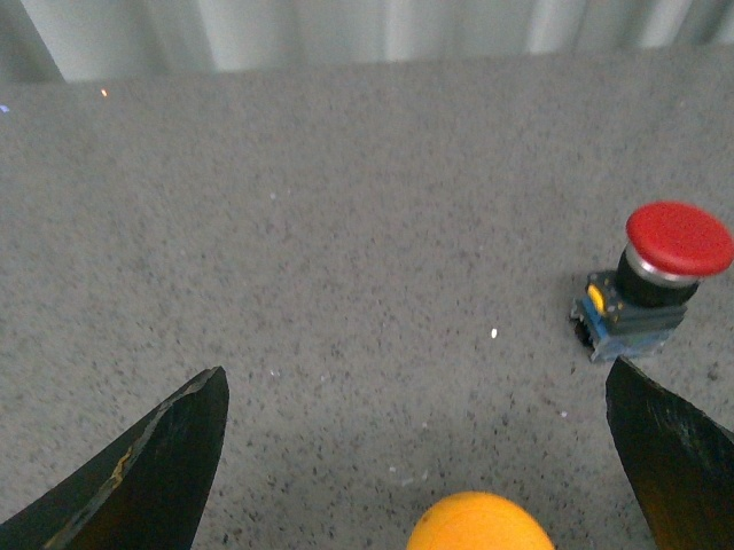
Prompt: Is the target, the red button, left or right of where the fingers are?
Response: Right.

Prompt: The yellow cap at (x=465, y=520) — how much sideways and how much up or down to line up?
Response: Right 1.5 centimetres / down 3.6 centimetres.

Prompt: After a 14 centimetres push forward along its pointing axis, is the end effector still shy of the red button? Return a boolean.
Response: False

